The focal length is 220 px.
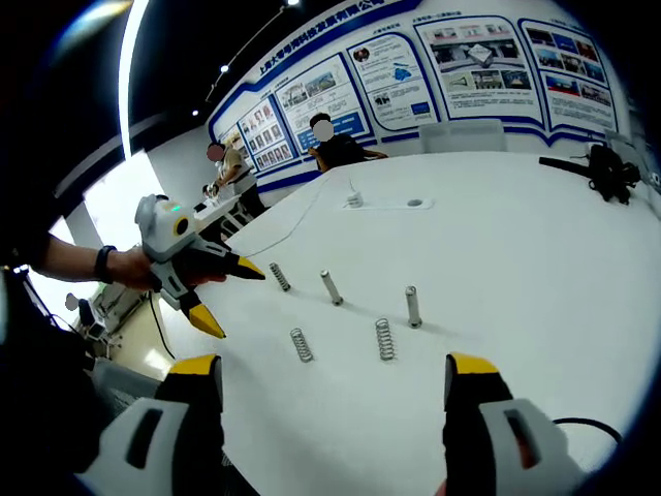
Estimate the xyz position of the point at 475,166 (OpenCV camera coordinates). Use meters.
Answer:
(0.478, -0.304, 0.581)

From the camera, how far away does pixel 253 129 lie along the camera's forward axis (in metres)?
3.006

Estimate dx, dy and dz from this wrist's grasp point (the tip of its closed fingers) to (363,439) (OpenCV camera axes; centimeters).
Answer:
(2.2, 10.6, 2.0)

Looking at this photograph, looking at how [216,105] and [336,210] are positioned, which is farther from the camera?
[216,105]

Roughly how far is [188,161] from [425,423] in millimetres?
5275

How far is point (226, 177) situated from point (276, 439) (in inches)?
101.91

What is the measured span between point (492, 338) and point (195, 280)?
0.388m

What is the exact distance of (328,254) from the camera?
43.8 cm

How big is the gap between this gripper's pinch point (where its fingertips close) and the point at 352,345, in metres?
0.129

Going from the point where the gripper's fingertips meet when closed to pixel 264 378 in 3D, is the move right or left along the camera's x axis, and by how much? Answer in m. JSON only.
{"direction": "left", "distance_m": 0.094}

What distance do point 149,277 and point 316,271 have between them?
0.289 meters

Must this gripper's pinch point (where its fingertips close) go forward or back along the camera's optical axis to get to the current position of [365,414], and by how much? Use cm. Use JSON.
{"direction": "forward", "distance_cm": 4.2}

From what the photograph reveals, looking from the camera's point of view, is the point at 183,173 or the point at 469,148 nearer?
the point at 469,148

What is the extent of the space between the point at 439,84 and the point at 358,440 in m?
2.262

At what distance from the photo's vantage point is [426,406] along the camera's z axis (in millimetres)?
153

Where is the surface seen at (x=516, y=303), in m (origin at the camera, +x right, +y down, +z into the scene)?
(0.220, 0.057, 0.190)

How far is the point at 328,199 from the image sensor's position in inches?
29.34

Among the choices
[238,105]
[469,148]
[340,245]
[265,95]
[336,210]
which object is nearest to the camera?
[340,245]

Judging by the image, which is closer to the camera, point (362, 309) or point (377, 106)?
point (362, 309)

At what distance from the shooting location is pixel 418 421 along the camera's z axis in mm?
143

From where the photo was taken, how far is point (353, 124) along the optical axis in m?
2.117

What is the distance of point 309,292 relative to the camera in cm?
35.7

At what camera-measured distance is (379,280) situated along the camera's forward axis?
12.74 inches

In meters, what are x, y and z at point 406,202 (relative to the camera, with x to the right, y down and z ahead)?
(0.181, -0.137, 0.519)

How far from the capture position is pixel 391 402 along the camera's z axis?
170 mm

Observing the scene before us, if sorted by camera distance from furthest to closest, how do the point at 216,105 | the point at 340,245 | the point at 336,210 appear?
the point at 216,105
the point at 336,210
the point at 340,245

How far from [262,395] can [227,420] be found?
65 millimetres
